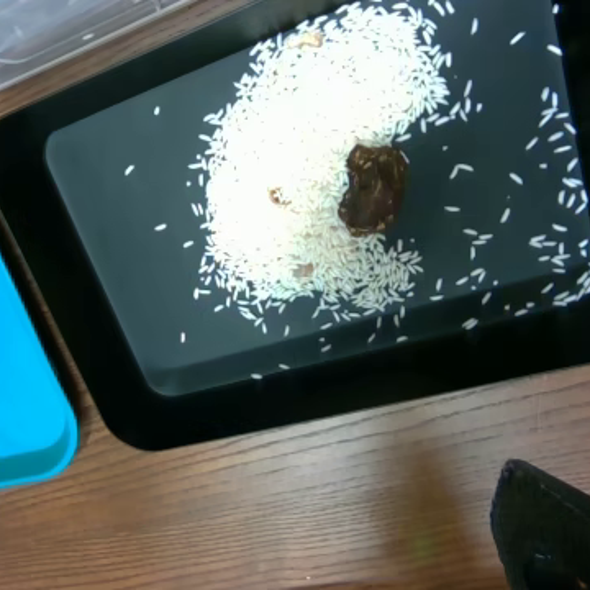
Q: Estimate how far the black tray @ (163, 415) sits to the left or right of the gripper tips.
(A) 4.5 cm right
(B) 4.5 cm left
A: B
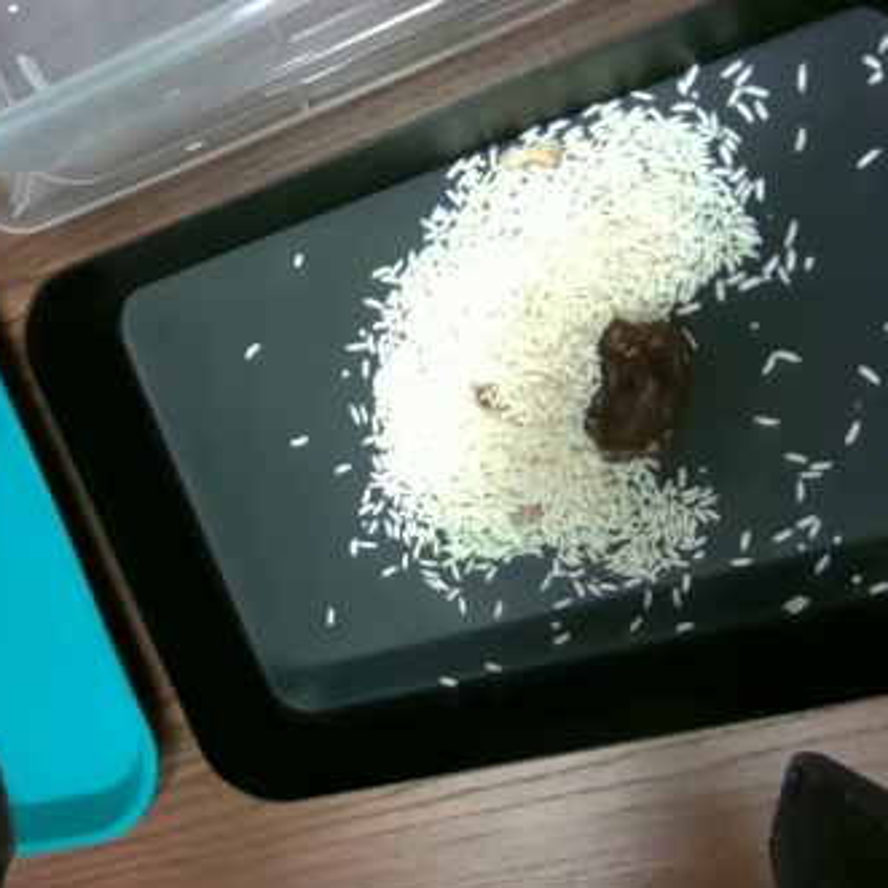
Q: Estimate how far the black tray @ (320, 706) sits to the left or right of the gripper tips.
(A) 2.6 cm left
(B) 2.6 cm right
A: A
